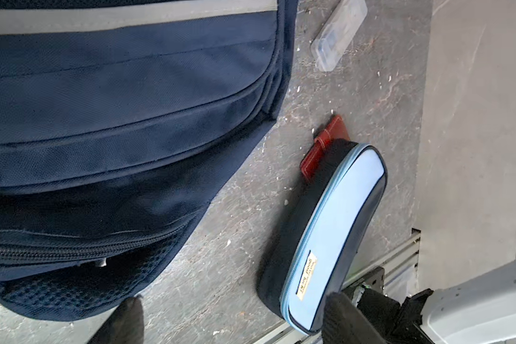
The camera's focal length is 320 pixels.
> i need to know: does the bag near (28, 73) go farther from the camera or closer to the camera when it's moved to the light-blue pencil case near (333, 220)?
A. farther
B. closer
A
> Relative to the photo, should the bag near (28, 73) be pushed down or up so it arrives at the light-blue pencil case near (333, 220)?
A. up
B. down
B
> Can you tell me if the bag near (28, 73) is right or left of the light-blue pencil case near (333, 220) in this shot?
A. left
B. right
A
